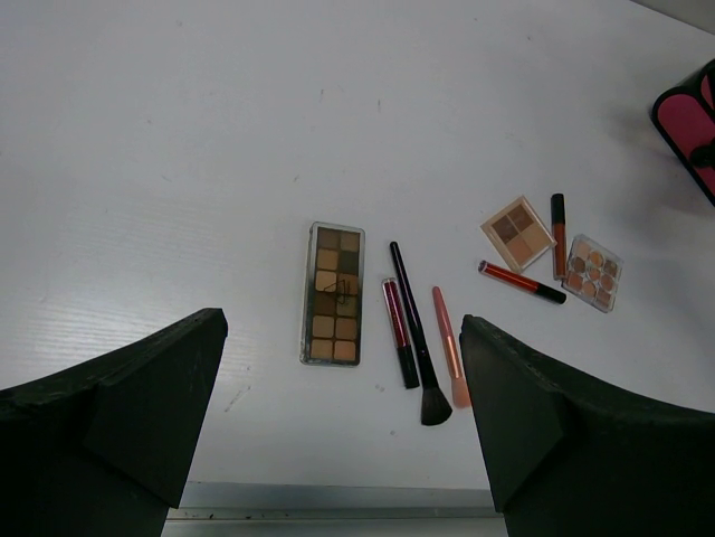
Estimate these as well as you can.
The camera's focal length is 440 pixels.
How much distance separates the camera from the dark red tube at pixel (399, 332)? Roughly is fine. It's 408 millimeters away.
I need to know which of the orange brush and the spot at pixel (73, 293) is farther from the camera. the orange brush
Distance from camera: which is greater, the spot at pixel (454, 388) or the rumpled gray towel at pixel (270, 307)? I don't see the rumpled gray towel anywhere in the frame.
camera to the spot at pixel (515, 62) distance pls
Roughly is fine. It's 557 millimeters away.
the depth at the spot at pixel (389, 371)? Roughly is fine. Estimated at 401 millimeters.
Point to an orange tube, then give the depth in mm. (558, 235), 498 millimeters
